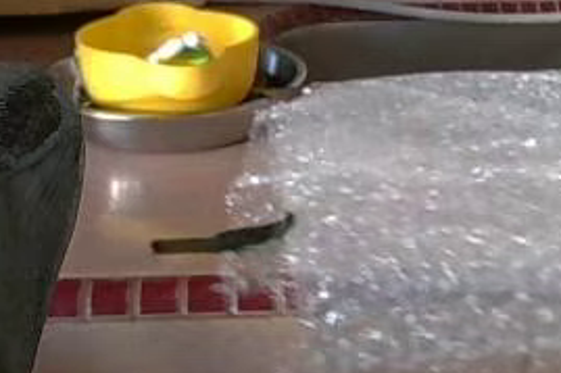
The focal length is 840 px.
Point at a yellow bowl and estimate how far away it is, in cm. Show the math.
Pixel: (147, 82)
Edges: (78, 58), (257, 58)
Size in the image = 257 − 78 = 179 px
Actual size ≈ 10.3 cm
Depth = focal length × actual size / size in the image = 840 × 10.3 / 179 = 48.3 cm
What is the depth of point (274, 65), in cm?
54.4
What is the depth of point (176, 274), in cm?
35.6
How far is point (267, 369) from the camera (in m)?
0.347
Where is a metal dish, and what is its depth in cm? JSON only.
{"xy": [128, 132], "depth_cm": 46.3}
